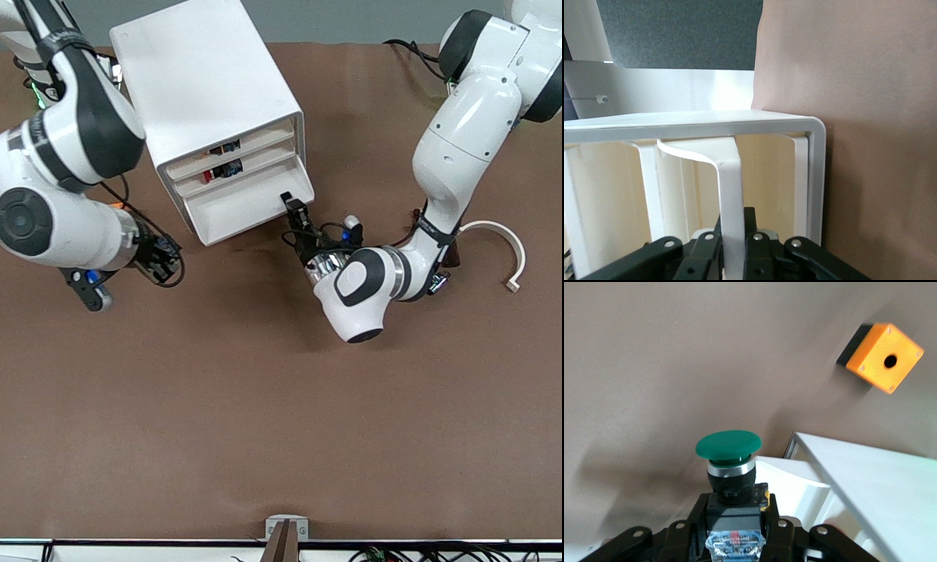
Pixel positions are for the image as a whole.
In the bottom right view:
* **true width of the orange box at (884, 357):** 10.1 cm.
* **direct distance the orange box at (884, 357)–the button at (728, 457):** 30.2 cm.
* **measured depth of the orange box at (884, 357):** 32.0 cm.
* **viewer distance to the button at (728, 457):** 12.5 cm.
